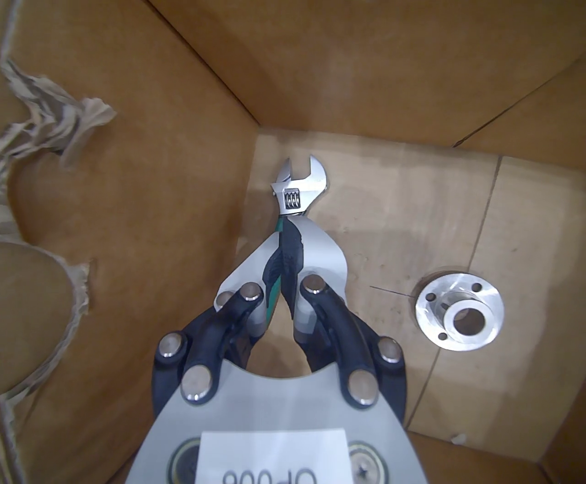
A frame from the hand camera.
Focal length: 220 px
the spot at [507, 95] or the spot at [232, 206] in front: the spot at [507, 95]
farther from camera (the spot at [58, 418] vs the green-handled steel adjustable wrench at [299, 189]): the green-handled steel adjustable wrench at [299, 189]
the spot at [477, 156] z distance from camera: 13.9 centimeters
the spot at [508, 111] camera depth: 8.8 centimeters
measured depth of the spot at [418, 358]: 15.8 centimeters
